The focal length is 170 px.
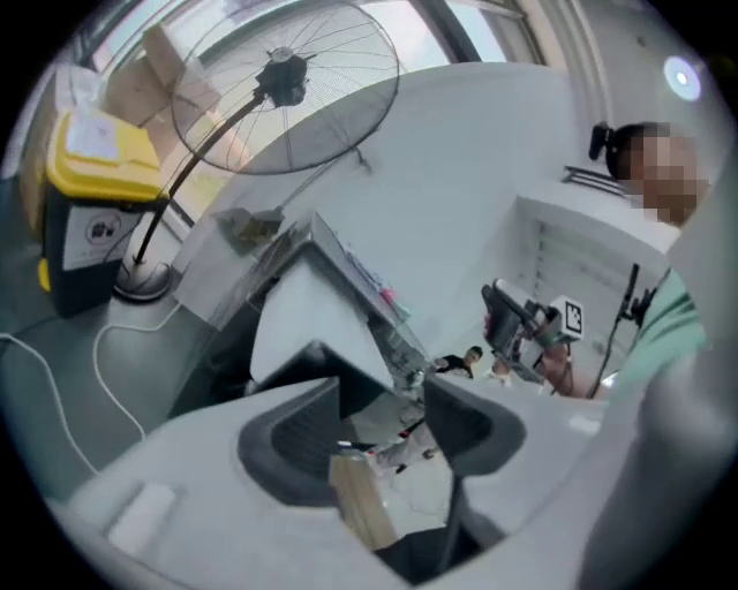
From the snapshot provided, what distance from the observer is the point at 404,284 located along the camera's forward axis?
4.181 ft

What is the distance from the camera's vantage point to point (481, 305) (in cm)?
184.4

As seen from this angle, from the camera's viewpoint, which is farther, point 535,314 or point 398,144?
point 398,144

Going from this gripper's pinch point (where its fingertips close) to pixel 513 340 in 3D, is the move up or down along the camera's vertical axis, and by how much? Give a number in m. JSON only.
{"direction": "down", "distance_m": 0.028}

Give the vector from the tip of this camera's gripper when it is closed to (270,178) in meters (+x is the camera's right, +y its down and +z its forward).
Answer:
(-0.489, -0.587, 0.534)

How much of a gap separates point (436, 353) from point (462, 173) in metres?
1.922

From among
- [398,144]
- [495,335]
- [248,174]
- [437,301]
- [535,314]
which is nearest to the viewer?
[535,314]

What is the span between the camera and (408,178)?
865 mm

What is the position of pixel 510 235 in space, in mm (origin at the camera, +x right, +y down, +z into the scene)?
(1298, -558, 1383)

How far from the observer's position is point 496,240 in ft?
4.437

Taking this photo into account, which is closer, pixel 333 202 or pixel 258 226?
pixel 258 226

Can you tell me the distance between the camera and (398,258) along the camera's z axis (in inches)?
44.86

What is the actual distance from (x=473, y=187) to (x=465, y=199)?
11.4 cm

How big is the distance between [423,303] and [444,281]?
25.6 cm

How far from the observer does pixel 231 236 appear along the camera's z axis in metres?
0.534

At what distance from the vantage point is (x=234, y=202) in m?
0.630

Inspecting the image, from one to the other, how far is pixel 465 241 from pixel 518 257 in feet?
3.224

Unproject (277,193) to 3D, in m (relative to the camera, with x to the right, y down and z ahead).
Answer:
(-0.456, -0.471, 0.685)

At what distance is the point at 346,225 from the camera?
91.1 cm

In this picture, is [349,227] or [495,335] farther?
[349,227]

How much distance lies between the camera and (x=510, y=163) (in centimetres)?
96.0

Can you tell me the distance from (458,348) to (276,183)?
8.236ft

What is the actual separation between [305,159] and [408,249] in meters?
0.791

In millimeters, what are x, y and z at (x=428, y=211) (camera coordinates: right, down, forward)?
(336, -519, 1013)

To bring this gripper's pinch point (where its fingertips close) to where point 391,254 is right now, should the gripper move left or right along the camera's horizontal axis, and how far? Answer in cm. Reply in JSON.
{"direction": "right", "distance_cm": 9.8}

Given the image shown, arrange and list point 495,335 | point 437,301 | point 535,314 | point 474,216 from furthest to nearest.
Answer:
point 437,301, point 474,216, point 495,335, point 535,314

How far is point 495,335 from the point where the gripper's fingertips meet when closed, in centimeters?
26.5
